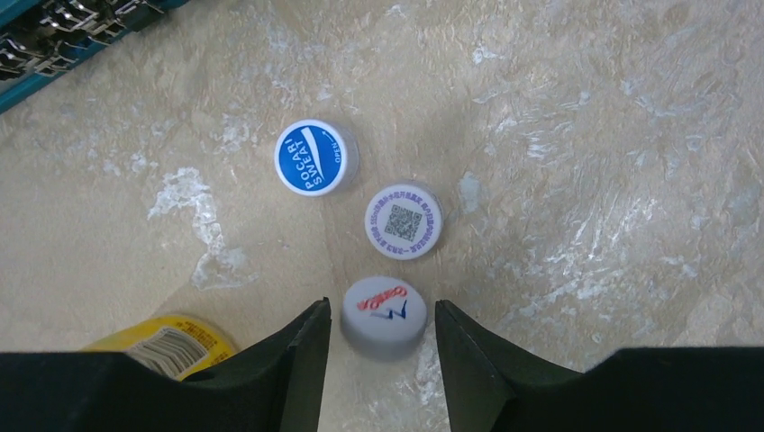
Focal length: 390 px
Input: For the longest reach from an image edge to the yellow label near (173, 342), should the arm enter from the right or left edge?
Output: right
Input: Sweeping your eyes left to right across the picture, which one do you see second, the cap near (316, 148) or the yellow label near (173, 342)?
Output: the cap
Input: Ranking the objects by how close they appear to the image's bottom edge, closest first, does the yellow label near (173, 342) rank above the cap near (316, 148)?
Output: yes
